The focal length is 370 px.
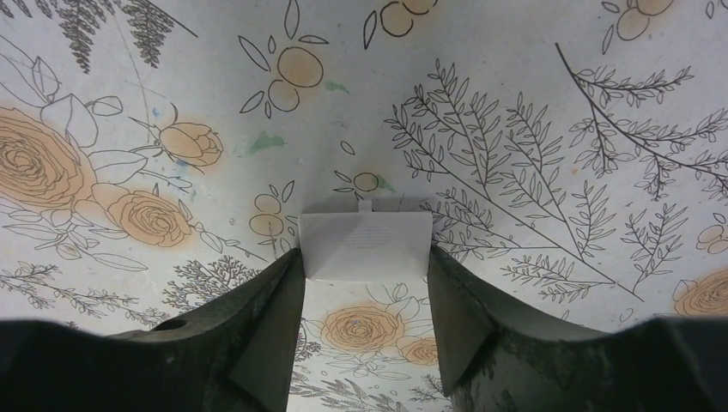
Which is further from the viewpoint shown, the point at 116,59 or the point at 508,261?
the point at 508,261

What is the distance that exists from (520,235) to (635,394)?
114 mm

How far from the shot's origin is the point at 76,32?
97mm

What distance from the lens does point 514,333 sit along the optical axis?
63 millimetres

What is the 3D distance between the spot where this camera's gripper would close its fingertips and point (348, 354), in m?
0.075

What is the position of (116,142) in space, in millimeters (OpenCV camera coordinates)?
(-80, -21, 117)

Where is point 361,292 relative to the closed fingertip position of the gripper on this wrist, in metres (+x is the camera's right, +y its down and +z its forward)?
(-0.002, 0.018, 0.016)

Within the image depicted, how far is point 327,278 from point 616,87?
0.389 feet

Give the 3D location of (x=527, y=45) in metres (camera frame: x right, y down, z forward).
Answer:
(0.044, -0.045, 0.101)

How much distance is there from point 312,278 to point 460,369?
74mm

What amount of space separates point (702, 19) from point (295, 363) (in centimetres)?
21.3

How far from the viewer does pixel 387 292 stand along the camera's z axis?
16.5 centimetres

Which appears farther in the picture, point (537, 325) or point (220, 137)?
point (220, 137)

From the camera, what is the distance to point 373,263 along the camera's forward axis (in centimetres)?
14.6

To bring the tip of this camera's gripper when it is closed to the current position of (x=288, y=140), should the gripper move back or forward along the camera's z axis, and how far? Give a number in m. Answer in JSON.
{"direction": "back", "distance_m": 0.031}

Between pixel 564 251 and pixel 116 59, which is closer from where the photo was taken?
pixel 116 59

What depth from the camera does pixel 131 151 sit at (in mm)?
119

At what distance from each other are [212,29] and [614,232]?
15.7 cm

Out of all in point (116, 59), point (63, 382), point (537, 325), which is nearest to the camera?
point (63, 382)

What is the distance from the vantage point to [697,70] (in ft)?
0.350

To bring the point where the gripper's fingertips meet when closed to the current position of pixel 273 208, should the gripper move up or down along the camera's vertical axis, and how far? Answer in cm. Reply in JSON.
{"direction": "up", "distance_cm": 1.9}

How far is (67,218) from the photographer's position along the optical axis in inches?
5.35

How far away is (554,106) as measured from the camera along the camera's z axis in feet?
0.369

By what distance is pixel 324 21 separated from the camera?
0.097 m

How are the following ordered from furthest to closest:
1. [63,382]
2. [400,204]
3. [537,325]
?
1. [400,204]
2. [537,325]
3. [63,382]

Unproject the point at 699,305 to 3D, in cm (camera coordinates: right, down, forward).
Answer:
(16.0, 4.6, 17.7)
